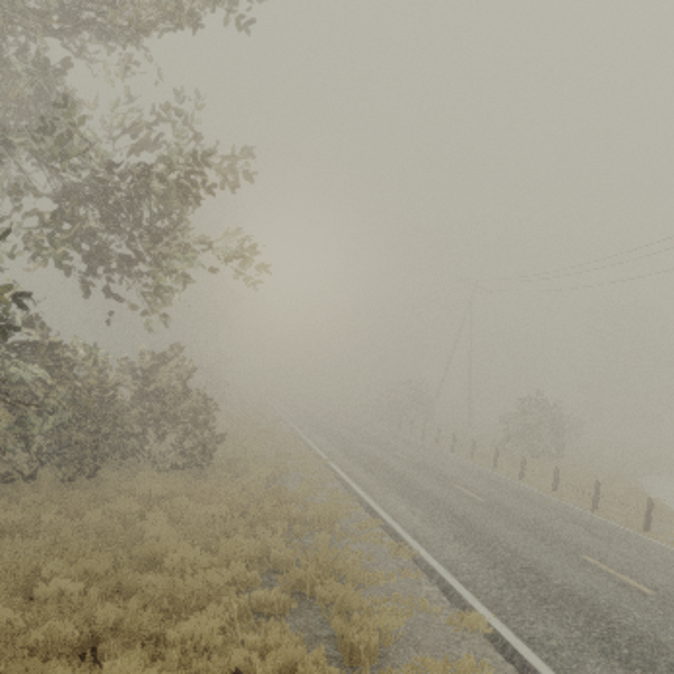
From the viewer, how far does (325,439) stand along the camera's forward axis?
29.4m

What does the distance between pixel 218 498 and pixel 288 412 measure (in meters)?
30.0

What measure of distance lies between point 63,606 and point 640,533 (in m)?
15.8

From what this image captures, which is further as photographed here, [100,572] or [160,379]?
[160,379]

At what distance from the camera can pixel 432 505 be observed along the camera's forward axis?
16354mm

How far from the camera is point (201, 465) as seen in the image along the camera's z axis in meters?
17.7

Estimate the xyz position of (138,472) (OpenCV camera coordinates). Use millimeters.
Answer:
(-5246, 3726, 16308)

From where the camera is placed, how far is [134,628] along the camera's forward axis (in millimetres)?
7253

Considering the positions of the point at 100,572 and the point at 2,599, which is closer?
the point at 2,599

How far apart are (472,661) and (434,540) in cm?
565

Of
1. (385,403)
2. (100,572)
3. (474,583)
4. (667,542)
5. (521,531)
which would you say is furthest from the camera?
(385,403)

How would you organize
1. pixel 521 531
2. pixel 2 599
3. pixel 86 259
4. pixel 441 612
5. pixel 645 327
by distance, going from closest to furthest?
pixel 2 599
pixel 441 612
pixel 86 259
pixel 521 531
pixel 645 327

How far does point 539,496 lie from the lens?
66.7ft

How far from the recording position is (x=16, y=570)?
8473mm

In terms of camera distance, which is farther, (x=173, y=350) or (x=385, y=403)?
(x=385, y=403)

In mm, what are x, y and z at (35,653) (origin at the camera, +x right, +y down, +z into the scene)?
(-3220, 3421, 6364)

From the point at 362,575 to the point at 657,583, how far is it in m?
5.92

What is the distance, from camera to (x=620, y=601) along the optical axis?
995 centimetres

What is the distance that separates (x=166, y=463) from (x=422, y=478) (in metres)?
8.47

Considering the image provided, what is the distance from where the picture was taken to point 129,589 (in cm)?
825

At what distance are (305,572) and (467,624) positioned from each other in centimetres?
262

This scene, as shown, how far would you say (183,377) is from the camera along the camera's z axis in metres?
18.2
